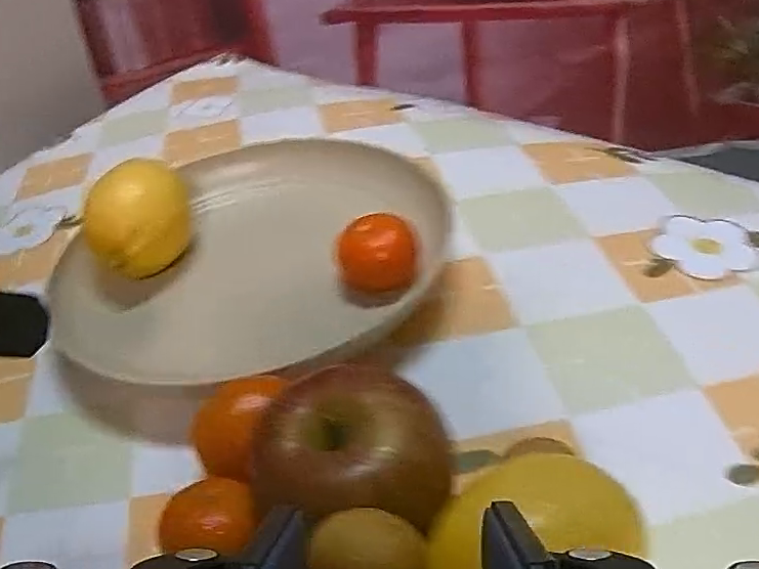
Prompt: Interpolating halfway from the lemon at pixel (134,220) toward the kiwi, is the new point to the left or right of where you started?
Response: right

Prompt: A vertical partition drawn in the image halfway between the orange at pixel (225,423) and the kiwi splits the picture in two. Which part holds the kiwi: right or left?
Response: right

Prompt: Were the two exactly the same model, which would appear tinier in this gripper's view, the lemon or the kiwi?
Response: the lemon

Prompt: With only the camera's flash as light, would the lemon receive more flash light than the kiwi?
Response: no

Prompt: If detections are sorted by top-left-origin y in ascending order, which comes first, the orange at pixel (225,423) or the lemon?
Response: the lemon

